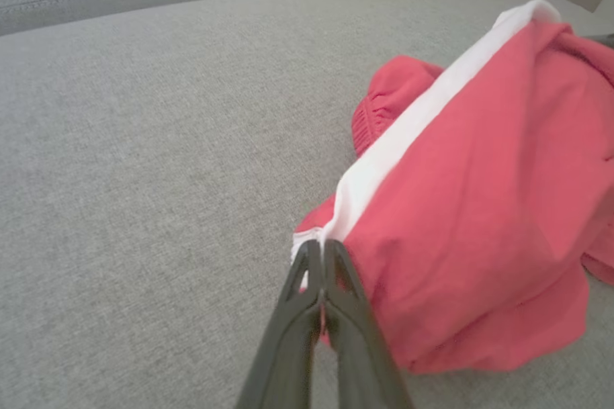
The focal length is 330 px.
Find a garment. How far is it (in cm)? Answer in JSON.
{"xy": [492, 199], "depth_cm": 9.6}
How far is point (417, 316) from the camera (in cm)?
9.5
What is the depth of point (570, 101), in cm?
14.7
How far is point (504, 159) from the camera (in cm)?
10.2
